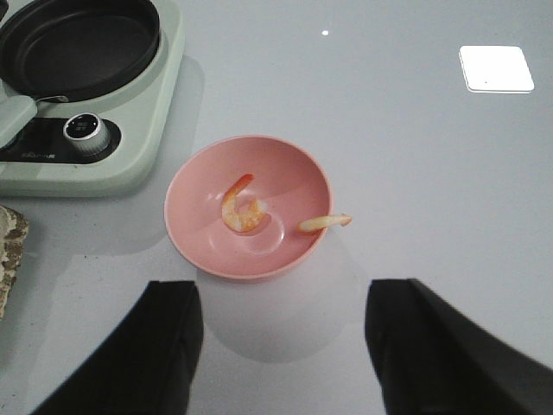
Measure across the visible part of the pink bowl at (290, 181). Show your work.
True size ≈ 12.6 cm
Opposite edges: (227, 277), (268, 137)
Apparent size = sqrt((268 - 227)^2 + (277 - 137)^2) = 146 px
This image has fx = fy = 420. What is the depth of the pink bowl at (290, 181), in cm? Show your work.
Depth = focal length * true size / apparent size = 420 * 12.6 / 146 = 36.2 cm
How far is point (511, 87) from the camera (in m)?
0.473
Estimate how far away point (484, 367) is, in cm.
7.3
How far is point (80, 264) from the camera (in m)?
0.382
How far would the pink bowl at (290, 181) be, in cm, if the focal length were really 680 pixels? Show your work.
Depth = focal length * true size / apparent size = 680 * 12.6 / 146 = 58.7 cm
